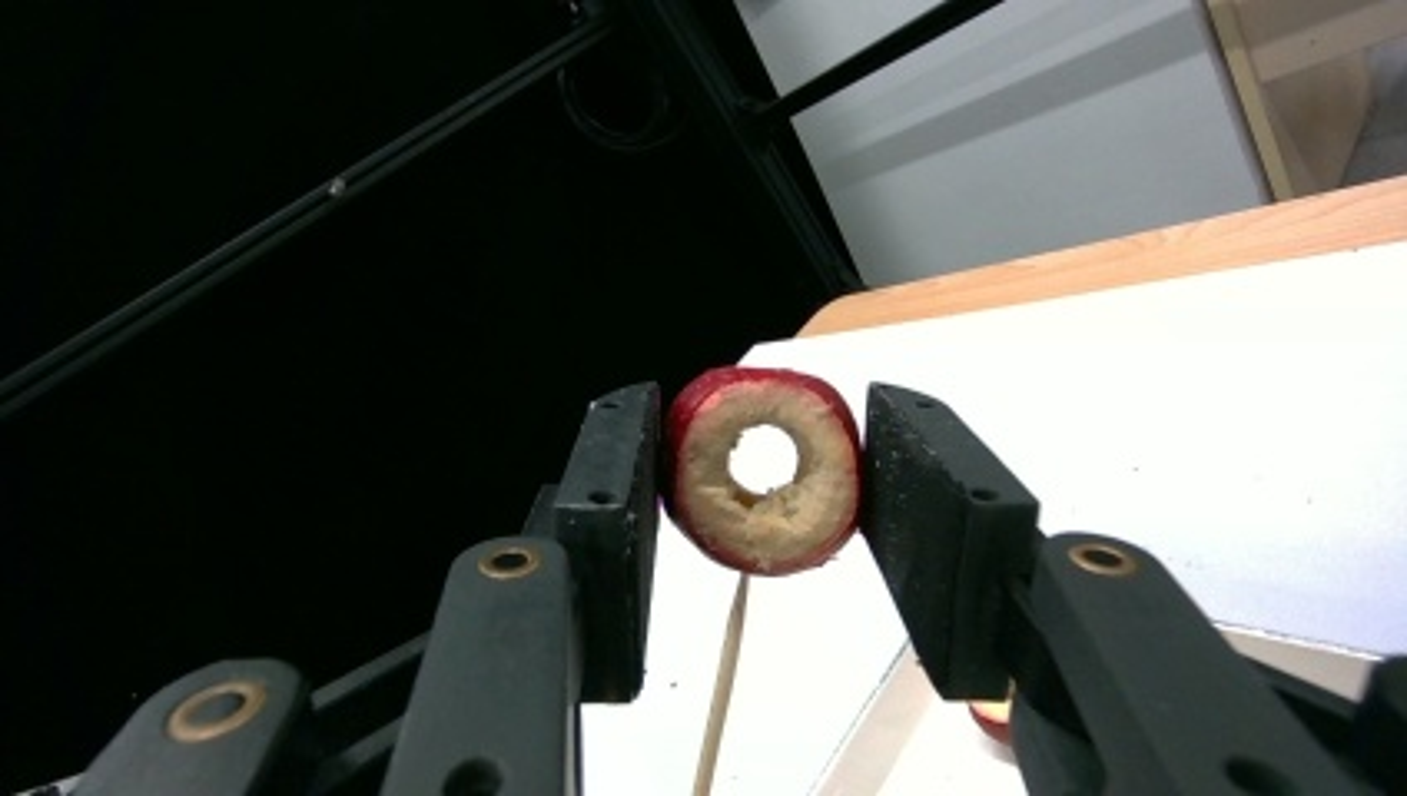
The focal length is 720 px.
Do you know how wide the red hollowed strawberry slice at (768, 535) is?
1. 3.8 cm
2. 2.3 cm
2.

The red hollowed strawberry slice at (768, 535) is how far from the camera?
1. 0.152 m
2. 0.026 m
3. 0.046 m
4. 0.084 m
4.

